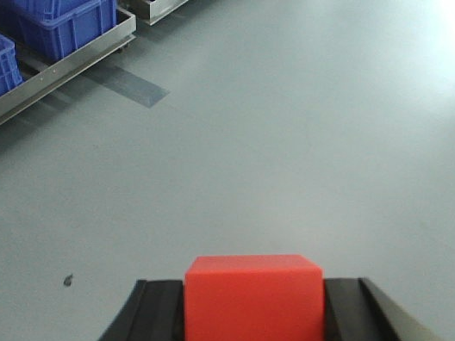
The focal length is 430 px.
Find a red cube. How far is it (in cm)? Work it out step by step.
Pixel: (255, 306)
Edges: (186, 334), (323, 331)
Size in the image = √((323 − 186)² + (334 − 331)²) = 137 px
Actual size ≈ 3.4 cm
Distance from the camera = focal length × actual size ÷ size in the image = 430 × 3.4 ÷ 137 = 10.7 cm
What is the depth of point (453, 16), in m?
2.25
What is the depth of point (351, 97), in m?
1.78
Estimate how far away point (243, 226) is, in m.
1.34
